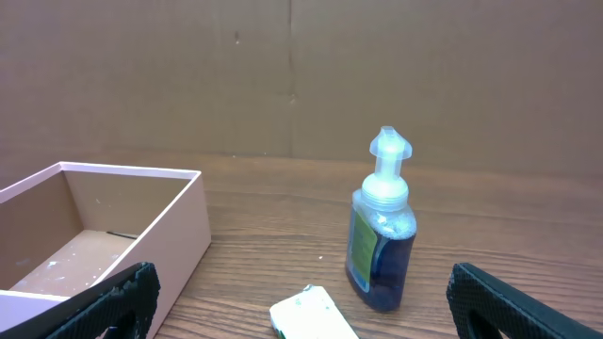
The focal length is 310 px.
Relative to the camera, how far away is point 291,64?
56.2 centimetres

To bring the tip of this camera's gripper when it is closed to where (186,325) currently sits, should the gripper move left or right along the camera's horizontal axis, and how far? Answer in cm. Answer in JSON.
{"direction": "left", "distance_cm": 10.7}

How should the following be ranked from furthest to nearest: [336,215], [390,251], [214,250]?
1. [336,215]
2. [214,250]
3. [390,251]

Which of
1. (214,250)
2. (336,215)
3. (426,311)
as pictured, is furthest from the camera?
(336,215)

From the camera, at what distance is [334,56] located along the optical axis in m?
0.544

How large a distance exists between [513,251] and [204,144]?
1.877 feet

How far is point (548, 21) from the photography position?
470mm

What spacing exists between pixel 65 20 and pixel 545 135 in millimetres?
926

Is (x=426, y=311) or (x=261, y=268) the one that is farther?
(x=261, y=268)

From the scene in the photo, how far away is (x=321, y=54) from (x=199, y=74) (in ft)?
0.795

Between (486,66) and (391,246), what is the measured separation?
0.413 metres

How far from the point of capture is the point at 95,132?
2.269ft

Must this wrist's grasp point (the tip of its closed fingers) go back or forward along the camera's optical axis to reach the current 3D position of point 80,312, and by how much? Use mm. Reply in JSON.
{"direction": "back", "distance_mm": 30}

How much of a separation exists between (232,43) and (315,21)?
15.7cm

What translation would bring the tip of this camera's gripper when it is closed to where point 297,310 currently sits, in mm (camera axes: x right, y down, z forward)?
(-1, 93, 179)

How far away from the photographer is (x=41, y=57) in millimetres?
633

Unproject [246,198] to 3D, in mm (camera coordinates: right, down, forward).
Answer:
(-86, 49, 501)

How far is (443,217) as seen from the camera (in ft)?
1.491

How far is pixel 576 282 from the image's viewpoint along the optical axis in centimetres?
33.9

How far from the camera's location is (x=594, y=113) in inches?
20.24

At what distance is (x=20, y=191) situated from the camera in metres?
0.326

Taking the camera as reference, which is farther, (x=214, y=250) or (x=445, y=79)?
(x=445, y=79)

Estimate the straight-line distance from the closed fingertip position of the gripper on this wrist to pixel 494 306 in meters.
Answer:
0.052

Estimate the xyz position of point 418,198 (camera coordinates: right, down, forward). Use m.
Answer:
(0.198, 0.049, 0.502)

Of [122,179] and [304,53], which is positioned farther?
[304,53]

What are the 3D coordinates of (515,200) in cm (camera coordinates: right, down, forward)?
(35.6, 5.2, 49.6)

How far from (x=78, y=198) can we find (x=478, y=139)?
25.52 inches
